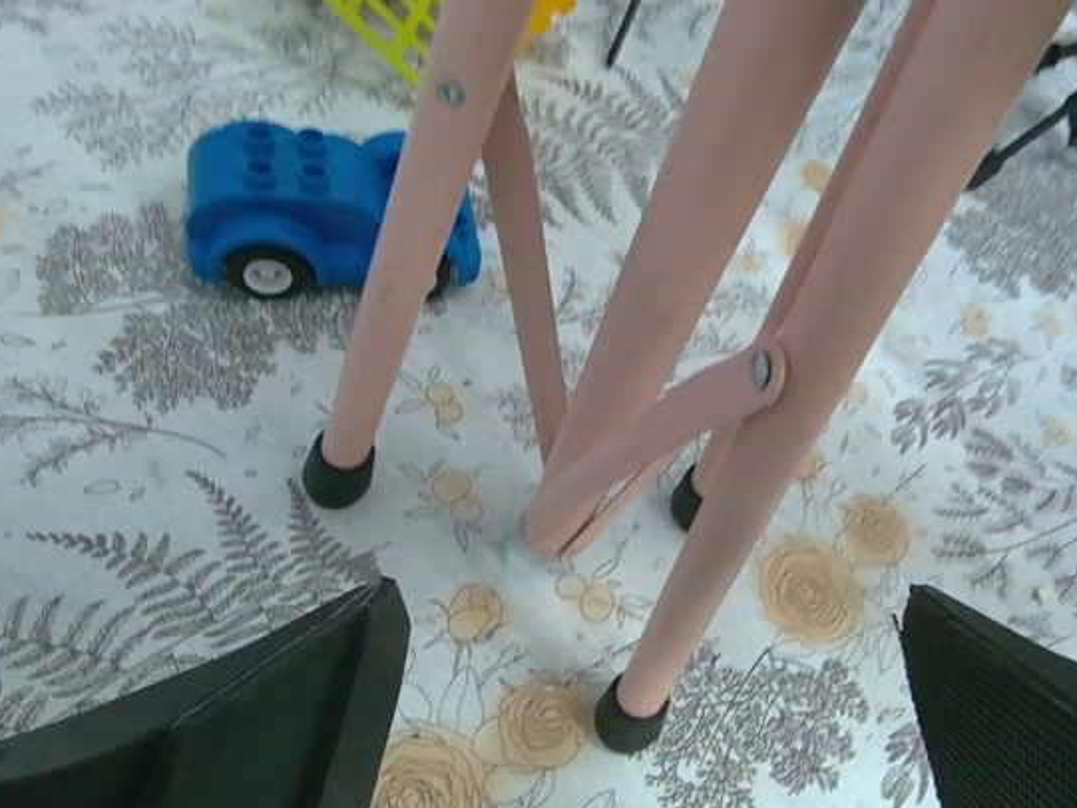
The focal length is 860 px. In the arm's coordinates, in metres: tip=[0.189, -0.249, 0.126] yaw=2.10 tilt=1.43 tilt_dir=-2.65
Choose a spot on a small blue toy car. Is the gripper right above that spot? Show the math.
Small blue toy car: at (289, 188)
Spot straight below the gripper: (529, 758)
Gap right in the picture: about -0.099 m
Gap up in the picture: about 0.163 m
Picture right, in the arm's axes = (cos(yaw), sin(yaw)) = (cos(2.10), sin(2.10)) = (-0.505, 0.863)
Picture up, in the arm's axes = (-sin(yaw), cos(yaw)) = (-0.863, -0.505)
Move = gap right * picture right + gap up * picture up = -0.099 * (-0.505, 0.863) + 0.163 * (-0.863, -0.505) = (-0.091, -0.168) m
New position = tip + move = (0.189, -0.249) + (-0.091, -0.168) = (0.098, -0.417) m
Length of the move = sqrt((-0.091)^2 + (-0.168)^2) = 0.191 m
Lined up (within 0.02 m)? 0.191 >= 0.02, so no
